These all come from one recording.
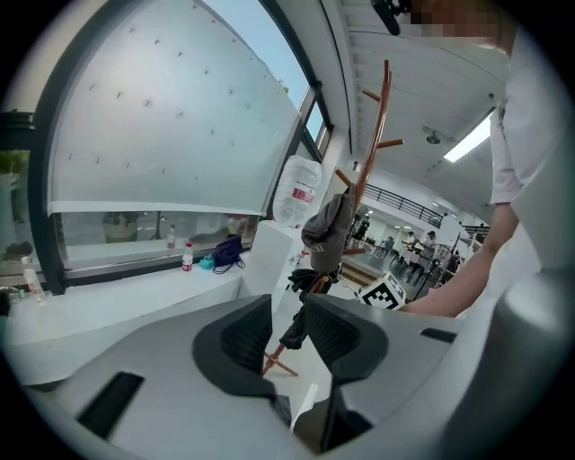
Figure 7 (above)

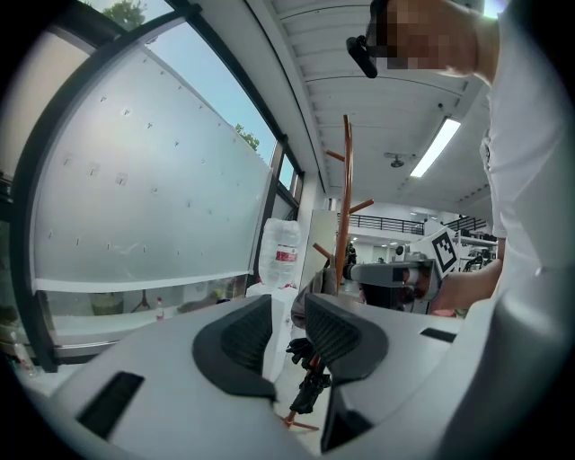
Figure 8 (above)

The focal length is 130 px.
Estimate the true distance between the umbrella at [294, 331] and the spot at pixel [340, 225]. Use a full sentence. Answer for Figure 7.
A string stretched from the umbrella at [294, 331] to the spot at pixel [340, 225] would measure 43.5 cm.
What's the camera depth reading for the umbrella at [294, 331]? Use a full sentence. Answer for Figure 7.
Relative to the camera, the umbrella at [294, 331] sits at a depth of 45.7 cm.
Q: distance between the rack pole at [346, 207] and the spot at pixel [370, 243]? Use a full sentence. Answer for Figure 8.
A straight line from the rack pole at [346, 207] to the spot at pixel [370, 243] would be 585.5 cm long.
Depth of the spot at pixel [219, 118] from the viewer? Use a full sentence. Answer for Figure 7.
Along the camera's viewing axis, the spot at pixel [219, 118] is 67.2 cm out.
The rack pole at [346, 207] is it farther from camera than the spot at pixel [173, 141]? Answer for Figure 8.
No
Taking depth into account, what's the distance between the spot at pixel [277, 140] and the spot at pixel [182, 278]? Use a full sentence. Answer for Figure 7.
The distance of the spot at pixel [277, 140] from the spot at pixel [182, 278] is about 142.9 cm.
